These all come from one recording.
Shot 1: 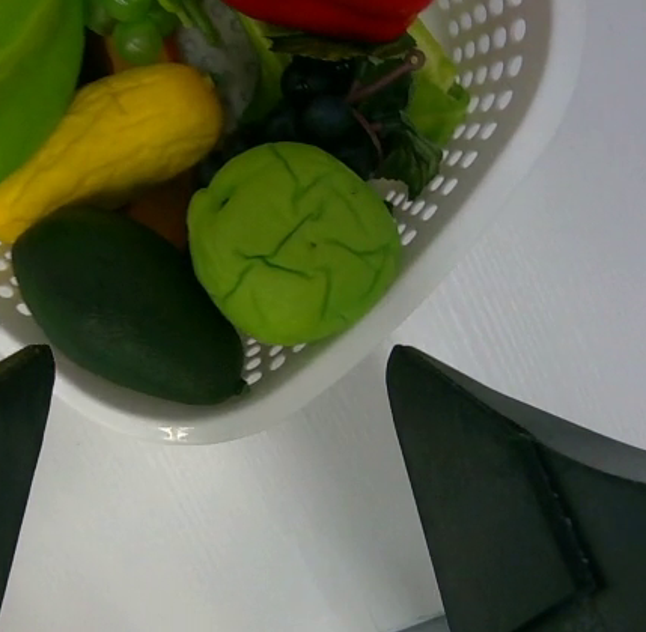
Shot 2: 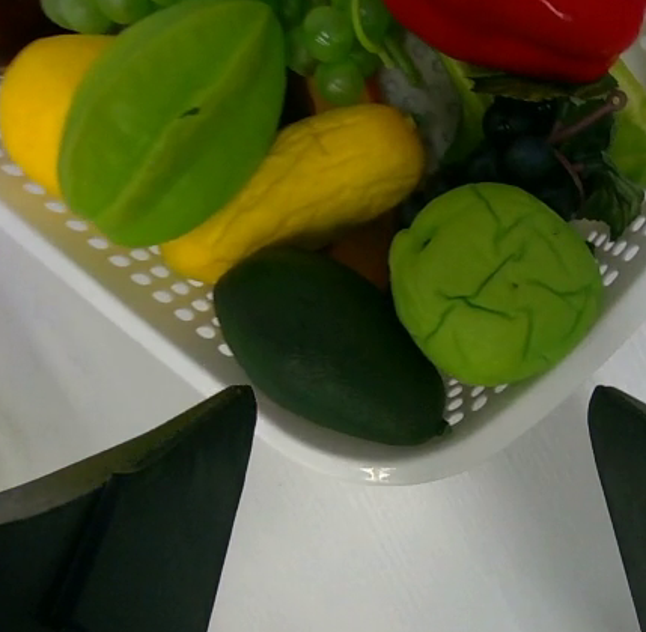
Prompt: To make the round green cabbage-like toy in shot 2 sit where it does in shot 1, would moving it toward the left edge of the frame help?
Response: yes

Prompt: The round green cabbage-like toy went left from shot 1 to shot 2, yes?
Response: no

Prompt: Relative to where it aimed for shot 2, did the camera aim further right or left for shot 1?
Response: right

